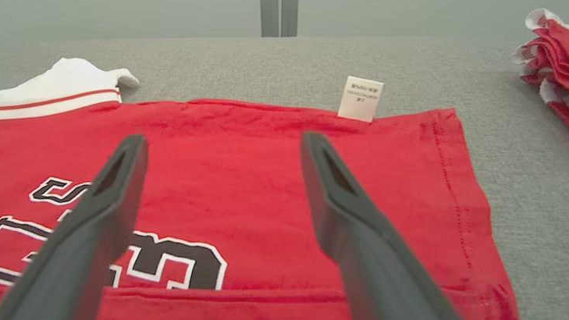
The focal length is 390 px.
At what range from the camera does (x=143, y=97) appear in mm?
343

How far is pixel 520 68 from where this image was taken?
403 millimetres

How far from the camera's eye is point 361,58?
417 mm

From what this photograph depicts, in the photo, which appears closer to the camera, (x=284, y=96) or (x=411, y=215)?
(x=411, y=215)

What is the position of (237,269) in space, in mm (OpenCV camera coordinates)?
(-26, 59, 215)

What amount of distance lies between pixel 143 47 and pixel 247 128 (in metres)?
0.24

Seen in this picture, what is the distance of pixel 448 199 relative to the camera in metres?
0.26

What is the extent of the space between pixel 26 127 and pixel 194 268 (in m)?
0.20

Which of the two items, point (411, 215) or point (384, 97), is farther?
point (384, 97)

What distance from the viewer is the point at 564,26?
1.148 ft

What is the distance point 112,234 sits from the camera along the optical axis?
7.9 cm

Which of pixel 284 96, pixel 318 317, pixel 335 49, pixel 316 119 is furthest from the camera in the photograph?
pixel 335 49

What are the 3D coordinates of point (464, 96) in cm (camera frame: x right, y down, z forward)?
(15.0, -5.5, 35.6)

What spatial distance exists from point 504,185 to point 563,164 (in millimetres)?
51

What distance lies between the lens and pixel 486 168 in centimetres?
28.8

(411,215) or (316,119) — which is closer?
(411,215)

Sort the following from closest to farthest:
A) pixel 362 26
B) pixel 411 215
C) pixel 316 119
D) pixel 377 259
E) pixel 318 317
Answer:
pixel 377 259 < pixel 318 317 < pixel 411 215 < pixel 316 119 < pixel 362 26

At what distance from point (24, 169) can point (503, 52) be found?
47.3 cm

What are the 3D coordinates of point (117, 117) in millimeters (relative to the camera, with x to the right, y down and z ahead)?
(-137, -34, 298)

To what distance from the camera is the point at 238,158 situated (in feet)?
0.92

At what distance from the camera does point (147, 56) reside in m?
0.42

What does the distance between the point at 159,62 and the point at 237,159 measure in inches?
7.94

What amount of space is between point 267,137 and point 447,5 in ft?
1.98
